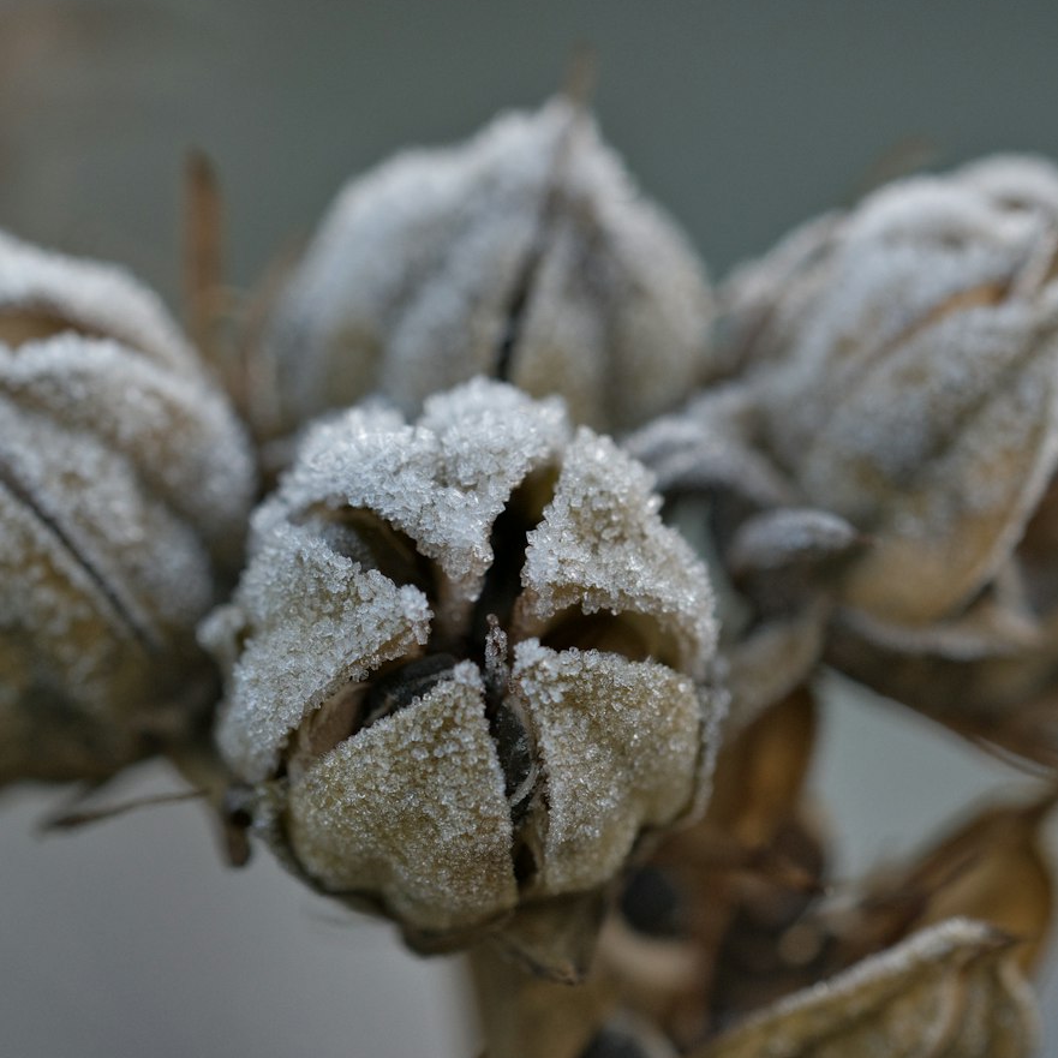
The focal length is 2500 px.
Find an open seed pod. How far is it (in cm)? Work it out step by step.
Location: (467, 668)
Edge pixels: (438, 399), (520, 951)
Size in the image = sqrt((520 - 438)**2 + (951 - 399)**2) = 558 px
Actual size ~ 2.0 cm
Distance from the camera = focal length * actual size / size in the image = 2500 * 2.0 / 558 = 9.0 cm
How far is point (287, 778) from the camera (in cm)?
9.1
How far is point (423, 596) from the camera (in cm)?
8.8
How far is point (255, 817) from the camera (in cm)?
9.2
